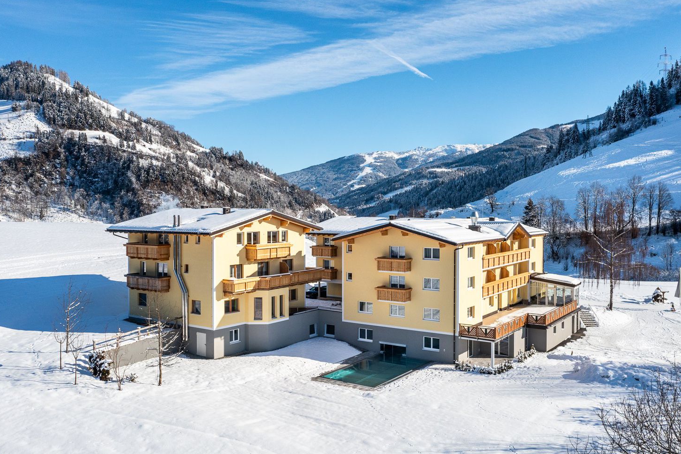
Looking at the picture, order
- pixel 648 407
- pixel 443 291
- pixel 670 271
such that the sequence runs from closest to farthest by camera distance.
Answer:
1. pixel 648 407
2. pixel 443 291
3. pixel 670 271

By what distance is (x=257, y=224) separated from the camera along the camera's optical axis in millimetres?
35549

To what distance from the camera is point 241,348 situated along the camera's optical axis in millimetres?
34402

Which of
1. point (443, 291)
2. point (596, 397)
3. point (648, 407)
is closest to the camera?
point (648, 407)

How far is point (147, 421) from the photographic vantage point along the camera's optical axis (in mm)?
20629

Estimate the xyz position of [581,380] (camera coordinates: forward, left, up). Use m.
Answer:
(28.00, -13.95, -8.88)

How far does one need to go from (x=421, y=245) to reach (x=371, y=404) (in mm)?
12631

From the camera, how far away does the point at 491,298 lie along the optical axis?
38474 mm

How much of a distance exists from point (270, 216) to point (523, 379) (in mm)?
20251

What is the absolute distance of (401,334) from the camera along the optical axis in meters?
34.5

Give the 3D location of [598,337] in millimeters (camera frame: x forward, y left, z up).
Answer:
(39519, -21099, -9043)

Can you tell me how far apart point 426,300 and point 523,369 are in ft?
24.5

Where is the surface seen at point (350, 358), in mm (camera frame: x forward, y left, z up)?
(33810, -722, -9142)

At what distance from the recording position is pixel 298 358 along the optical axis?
108 ft

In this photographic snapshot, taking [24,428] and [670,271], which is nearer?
[24,428]

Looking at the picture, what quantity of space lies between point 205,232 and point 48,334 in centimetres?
1169

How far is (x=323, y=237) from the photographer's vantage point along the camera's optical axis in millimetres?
41721

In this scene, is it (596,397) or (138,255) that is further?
(138,255)

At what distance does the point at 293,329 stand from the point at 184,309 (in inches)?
320

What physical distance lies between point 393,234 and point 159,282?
16638 mm

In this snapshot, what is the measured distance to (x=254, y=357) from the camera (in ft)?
107

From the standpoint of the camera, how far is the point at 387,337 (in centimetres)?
3508

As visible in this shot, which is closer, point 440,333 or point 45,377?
point 45,377
